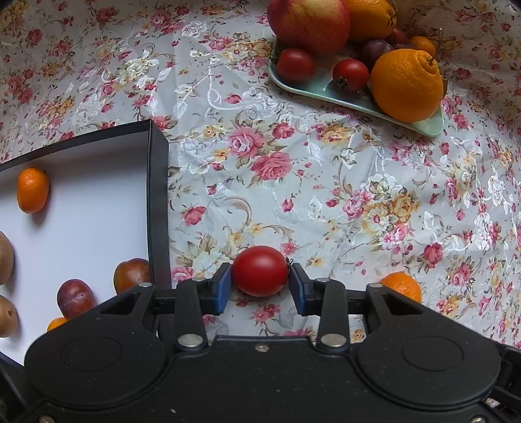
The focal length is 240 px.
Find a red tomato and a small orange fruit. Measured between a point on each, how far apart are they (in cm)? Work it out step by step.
Red tomato: at (259, 270), depth ≈ 13.6 cm
Small orange fruit: at (399, 281), depth ≈ 14.7 cm
Offset in the image plane ≈ 9.8 cm
Depth offset = 14.7 - 13.6 = 1.1 cm
Straight-line distance = √(offset in the image plane² + depth offset²) = √(9.8² + 1.1²) = 9.9 cm
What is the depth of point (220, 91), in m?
0.19
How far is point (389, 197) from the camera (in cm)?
17.8
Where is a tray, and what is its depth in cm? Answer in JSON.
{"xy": [104, 215], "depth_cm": 16.5}
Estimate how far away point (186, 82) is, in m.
0.19
